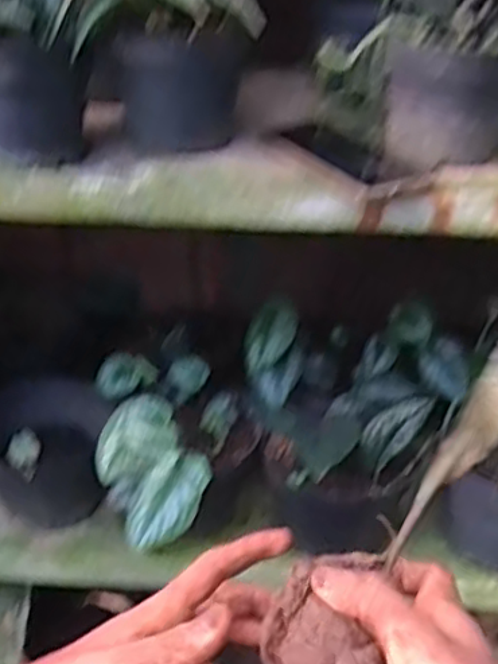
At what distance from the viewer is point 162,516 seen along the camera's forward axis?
68.4 centimetres

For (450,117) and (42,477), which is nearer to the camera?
(450,117)

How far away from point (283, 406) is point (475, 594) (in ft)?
0.997

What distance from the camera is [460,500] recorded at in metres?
0.867

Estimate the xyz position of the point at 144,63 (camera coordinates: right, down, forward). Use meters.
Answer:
(-0.087, -0.218, 0.669)

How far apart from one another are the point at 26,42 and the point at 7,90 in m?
0.041

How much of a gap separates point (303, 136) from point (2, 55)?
289 millimetres

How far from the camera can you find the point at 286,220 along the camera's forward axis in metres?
0.672

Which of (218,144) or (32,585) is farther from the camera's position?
(32,585)

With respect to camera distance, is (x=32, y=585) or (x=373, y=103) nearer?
(x=373, y=103)

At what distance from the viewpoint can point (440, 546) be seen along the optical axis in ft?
2.864

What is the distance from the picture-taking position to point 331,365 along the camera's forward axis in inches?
39.47

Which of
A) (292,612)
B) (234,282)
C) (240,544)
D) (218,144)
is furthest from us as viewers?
(234,282)

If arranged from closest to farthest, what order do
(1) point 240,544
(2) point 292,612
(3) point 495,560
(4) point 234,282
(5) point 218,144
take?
1. (2) point 292,612
2. (1) point 240,544
3. (5) point 218,144
4. (3) point 495,560
5. (4) point 234,282

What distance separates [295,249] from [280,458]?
44.0 cm

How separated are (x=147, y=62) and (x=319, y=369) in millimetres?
441

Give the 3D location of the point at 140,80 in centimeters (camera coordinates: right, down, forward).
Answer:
(-9.2, -20.9, 68.1)

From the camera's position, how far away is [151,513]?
688mm

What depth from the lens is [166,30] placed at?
2.110 feet

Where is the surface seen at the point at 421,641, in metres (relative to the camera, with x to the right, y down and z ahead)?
(0.073, 0.130, 0.321)

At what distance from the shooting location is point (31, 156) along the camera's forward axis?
679 millimetres

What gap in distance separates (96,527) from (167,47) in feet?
1.792

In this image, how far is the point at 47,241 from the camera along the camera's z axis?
1274mm
